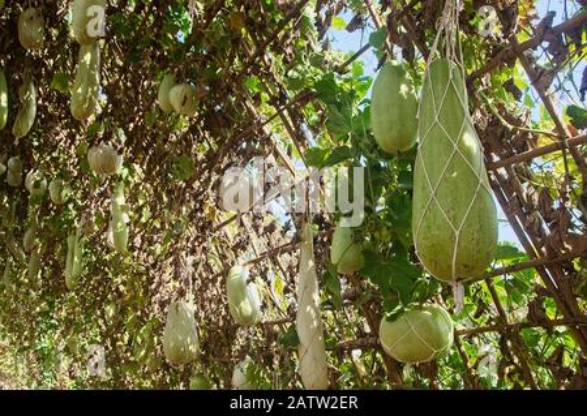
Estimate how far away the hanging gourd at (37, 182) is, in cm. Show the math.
Edges: (37, 170), (37, 195)
Actual span ≈ 13.0 cm
Apparent span = 195 - 170 = 25 px
Focal length ≈ 680 px
Distance from the camera = focal length * actual span / apparent span = 680 * 13.0 / 25 = 353.6 cm
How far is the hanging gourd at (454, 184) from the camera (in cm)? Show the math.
Edges: (453, 61), (451, 282)
Actual span ≈ 36.4 cm
Apparent span = sqrt((453 - 451)^2 + (282 - 61)^2) = 221 px
Distance from the camera = focal length * actual span / apparent span = 680 * 36.4 / 221 = 112.0 cm
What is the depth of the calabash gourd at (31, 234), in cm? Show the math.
Edges: (35, 215), (25, 252)
Actual span ≈ 20.9 cm
Apparent span = sqrt((35 - 25)^2 + (252 - 215)^2) = 38 px
Distance from the camera = focal length * actual span / apparent span = 680 * 20.9 / 38 = 374.0 cm
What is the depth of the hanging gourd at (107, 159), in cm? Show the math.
Edges: (87, 159), (122, 159)
Actual span ≈ 14.0 cm
Apparent span = 122 - 87 = 35 px
Distance from the camera = focal length * actual span / apparent span = 680 * 14.0 / 35 = 272.0 cm
